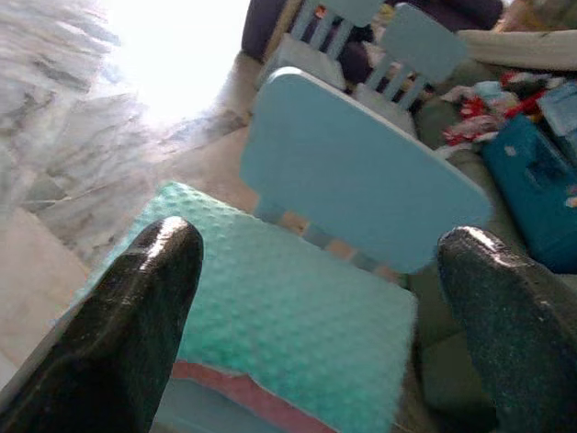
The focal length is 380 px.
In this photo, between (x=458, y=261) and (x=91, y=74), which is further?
(x=91, y=74)

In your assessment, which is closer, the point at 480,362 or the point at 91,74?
the point at 480,362

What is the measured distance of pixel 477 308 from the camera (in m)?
0.083

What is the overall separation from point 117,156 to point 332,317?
2.960 feet

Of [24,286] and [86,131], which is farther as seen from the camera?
[86,131]

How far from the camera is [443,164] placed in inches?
19.97

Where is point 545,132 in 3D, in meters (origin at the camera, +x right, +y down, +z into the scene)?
(0.792, -0.258, 1.140)

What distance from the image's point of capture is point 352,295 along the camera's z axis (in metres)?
0.527

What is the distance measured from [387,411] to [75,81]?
1329 millimetres

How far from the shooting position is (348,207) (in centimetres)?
56.2

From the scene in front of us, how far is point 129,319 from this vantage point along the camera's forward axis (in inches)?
2.44

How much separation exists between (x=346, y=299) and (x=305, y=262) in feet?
0.249

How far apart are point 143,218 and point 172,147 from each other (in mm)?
811

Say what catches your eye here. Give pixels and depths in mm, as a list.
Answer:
- pillow [299, 318]: 461 mm

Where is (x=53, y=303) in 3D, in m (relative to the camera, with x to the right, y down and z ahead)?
(-0.495, 0.184, 0.797)

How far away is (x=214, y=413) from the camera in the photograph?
20.03 inches

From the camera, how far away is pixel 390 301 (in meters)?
0.562

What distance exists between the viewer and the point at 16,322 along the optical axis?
0.746 m
